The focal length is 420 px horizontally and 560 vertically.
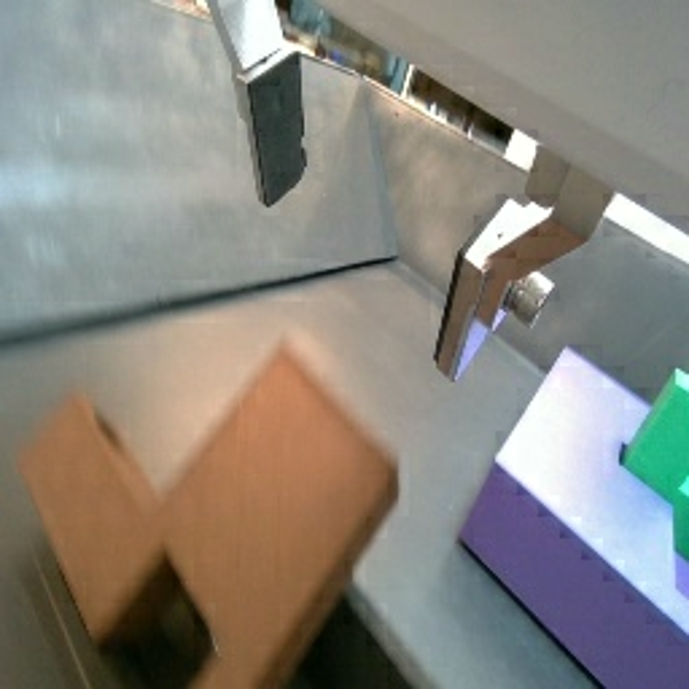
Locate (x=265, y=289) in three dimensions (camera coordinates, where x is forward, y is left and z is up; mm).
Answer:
(407, 69, 40)

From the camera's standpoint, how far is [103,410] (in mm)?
242

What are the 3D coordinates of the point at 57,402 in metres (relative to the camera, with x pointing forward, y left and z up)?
(0.235, 0.157, -0.025)

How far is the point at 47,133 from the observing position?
28.2cm

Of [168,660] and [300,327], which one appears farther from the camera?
[300,327]

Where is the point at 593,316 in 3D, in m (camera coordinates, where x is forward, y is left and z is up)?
(0.469, -0.289, 0.023)

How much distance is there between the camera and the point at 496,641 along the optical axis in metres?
0.23

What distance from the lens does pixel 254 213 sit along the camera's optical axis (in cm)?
40.5

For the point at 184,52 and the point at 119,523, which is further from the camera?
the point at 184,52

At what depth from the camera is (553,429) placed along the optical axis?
0.29 metres

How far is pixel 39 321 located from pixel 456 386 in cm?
33.7

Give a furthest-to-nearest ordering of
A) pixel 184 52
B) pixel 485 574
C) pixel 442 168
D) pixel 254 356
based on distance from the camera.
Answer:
1. pixel 442 168
2. pixel 184 52
3. pixel 254 356
4. pixel 485 574

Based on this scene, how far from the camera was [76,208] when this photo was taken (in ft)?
0.94

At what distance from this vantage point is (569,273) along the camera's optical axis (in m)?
0.48

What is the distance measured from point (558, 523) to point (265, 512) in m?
0.17

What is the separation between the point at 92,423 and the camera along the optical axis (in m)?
0.17

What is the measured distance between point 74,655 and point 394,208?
0.54 meters

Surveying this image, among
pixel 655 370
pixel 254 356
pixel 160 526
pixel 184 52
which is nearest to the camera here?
pixel 160 526

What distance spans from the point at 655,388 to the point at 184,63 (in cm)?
52.9

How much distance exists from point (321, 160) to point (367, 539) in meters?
0.41

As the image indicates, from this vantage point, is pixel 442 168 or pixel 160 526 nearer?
pixel 160 526

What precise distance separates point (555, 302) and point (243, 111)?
1.485 feet

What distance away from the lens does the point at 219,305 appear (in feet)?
1.18
